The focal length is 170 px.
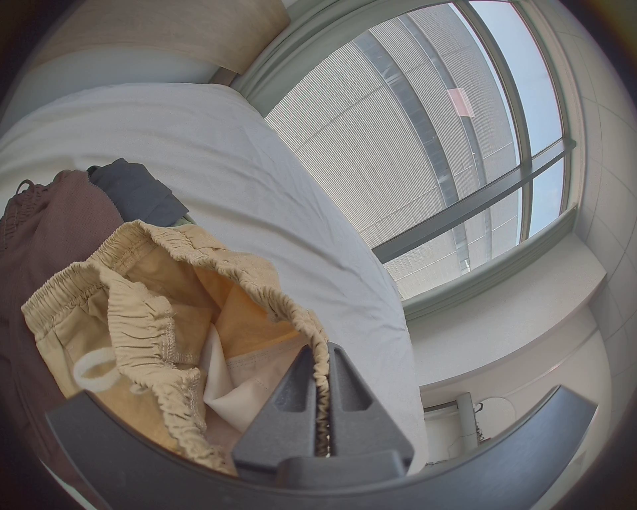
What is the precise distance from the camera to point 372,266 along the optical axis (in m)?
1.085

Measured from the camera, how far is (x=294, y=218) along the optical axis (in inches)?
21.17

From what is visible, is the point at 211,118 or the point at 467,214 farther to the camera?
the point at 467,214

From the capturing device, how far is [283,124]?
34.65 inches

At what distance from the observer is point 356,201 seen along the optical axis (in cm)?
123.2

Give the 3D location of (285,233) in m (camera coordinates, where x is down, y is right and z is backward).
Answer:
(-0.059, -0.087, -0.456)

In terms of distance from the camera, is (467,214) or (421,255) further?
(421,255)

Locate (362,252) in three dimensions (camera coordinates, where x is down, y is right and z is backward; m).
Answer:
(-0.016, 0.275, -1.041)

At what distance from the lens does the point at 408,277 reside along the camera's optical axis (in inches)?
62.56

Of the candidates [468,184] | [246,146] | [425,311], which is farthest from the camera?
[425,311]

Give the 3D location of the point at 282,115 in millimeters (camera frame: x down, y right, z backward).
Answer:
(-838, -210, -845)

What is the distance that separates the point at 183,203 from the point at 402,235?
4.944ft

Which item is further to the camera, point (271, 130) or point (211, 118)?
point (271, 130)

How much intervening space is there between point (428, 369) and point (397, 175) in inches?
78.09

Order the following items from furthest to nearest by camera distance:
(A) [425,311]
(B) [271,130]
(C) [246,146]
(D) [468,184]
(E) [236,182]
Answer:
(A) [425,311] > (D) [468,184] > (B) [271,130] > (C) [246,146] > (E) [236,182]

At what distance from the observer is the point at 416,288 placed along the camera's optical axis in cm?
169.3

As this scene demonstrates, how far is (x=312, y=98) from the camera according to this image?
0.782m

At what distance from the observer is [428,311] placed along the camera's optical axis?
67.43 inches

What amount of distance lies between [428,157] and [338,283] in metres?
1.104

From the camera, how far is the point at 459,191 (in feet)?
3.587

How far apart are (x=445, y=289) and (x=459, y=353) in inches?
29.49

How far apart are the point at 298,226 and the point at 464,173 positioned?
4.539 feet

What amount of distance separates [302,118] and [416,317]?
2.185 metres
